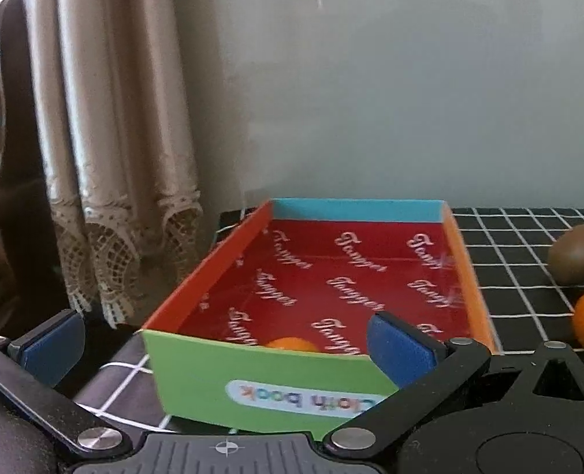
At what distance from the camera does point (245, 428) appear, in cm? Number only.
20.8
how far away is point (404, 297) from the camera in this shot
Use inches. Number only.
13.1
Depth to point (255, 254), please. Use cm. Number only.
37.1
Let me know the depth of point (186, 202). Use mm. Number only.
597
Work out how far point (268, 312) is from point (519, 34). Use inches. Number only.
19.1
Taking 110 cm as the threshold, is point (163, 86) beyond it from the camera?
No
